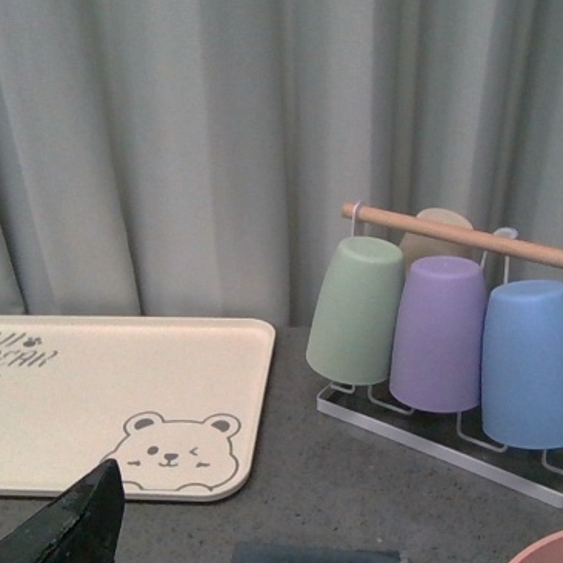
- Determine the displacement, expressed in the gripper frame, that brings the fingertips to the cup rack at (543, 476). Report lengths in centimetres. Answer in a sentence.
- For the tool tip to get to the cup rack at (543, 476), move it 17.4 cm right, 26.8 cm down and 29.0 cm forward.
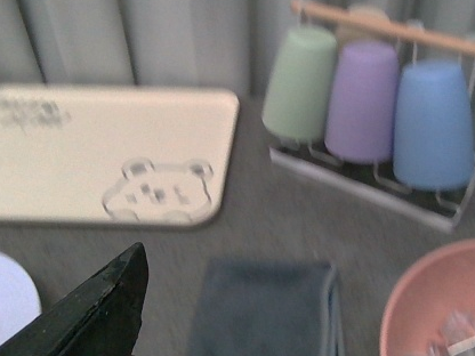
- Determine the displacement, expressed in the gripper frame, that brings the fingertips to the pink bowl at (468, 275). Report lengths in centimetres. Answer in a sentence.
- For the tool tip to get to the pink bowl at (468, 275), move it 12.5 cm right, 17.8 cm down and 17.0 cm forward.
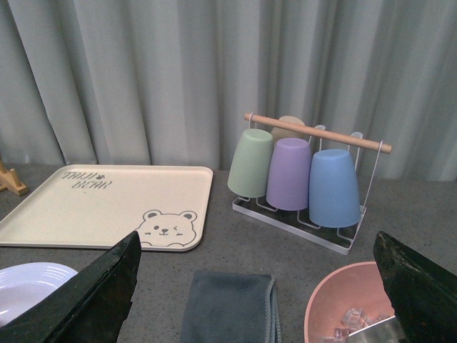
- Determine the displacement, expressed in the gripper frame, that brings the fingertips to the pink bowl at (329, 309). Report lengths in centimetres. Answer in a sentence.
- For the tool tip to get to the pink bowl at (329, 309), move it 10.5 cm right, 22.1 cm down and 12.5 cm forward.
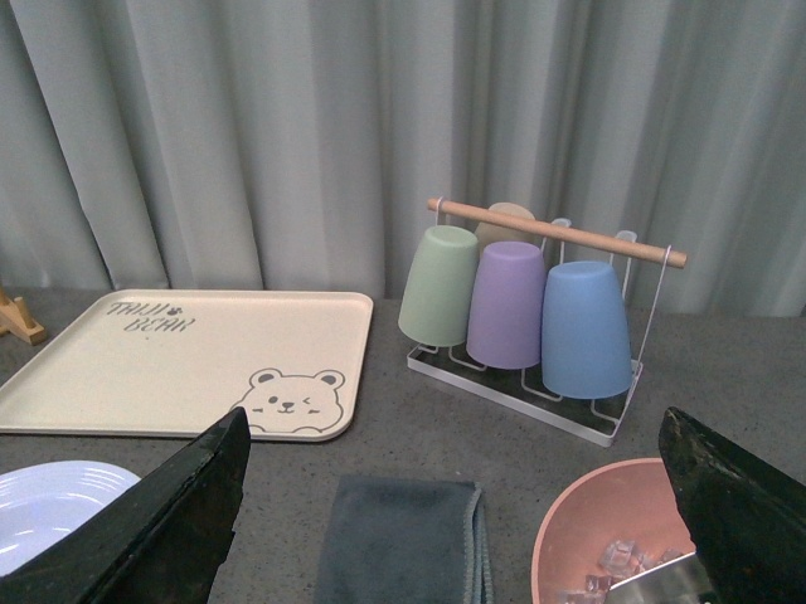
- Determine the displacement, expressed in the gripper frame, that brings the fingertips to the plate at (48, 500). Report lengths in centimetres. Answer in a sentence.
- For the tool tip to get to the plate at (48, 500), move it 28.6 cm left, 25.4 cm down and 18.3 cm forward.
